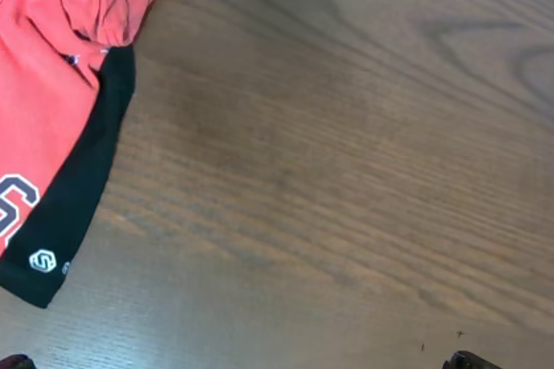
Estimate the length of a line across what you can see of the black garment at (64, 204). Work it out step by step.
Actual size ≈ 19.1 cm
Edges: (16, 294), (134, 78)
Size in the image = √((134 - 16)² + (294 - 78)²) = 246 px
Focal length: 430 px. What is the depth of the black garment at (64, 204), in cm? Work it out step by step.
Depth = focal length × actual size / size in the image = 430 × 19.1 / 246 = 33.4 cm
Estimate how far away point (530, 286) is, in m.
0.401
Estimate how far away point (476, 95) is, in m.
0.404
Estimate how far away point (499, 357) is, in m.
0.391
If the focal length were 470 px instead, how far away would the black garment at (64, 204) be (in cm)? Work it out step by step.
Depth = focal length × actual size / size in the image = 470 × 19.1 / 246 = 36.5 cm
